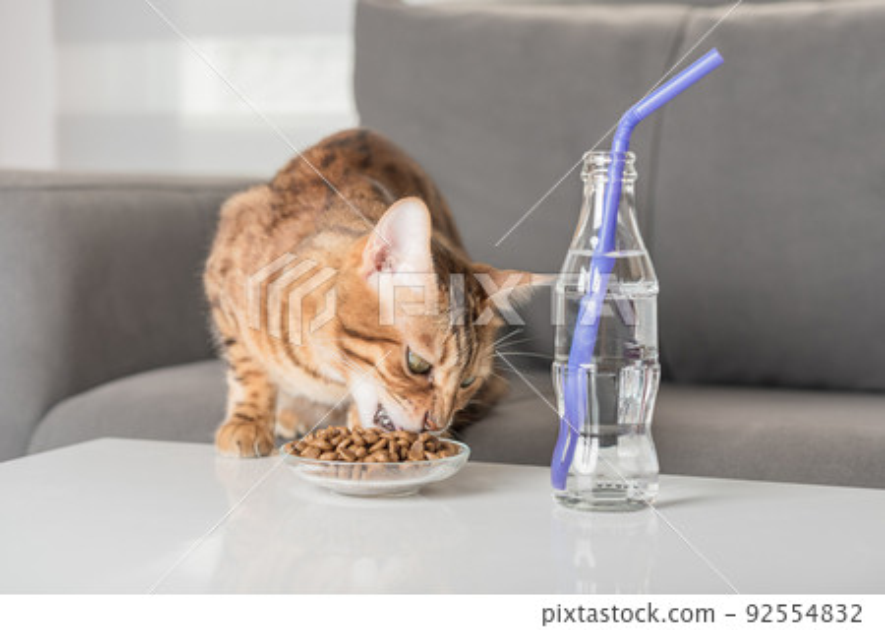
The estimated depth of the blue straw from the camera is 32.1 inches.
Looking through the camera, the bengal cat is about 38.3 inches away.
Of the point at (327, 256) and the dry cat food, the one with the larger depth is the point at (327, 256).
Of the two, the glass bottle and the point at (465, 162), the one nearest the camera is the glass bottle.
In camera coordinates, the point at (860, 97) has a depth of 47.7 inches.
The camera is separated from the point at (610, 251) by 32.1 inches.
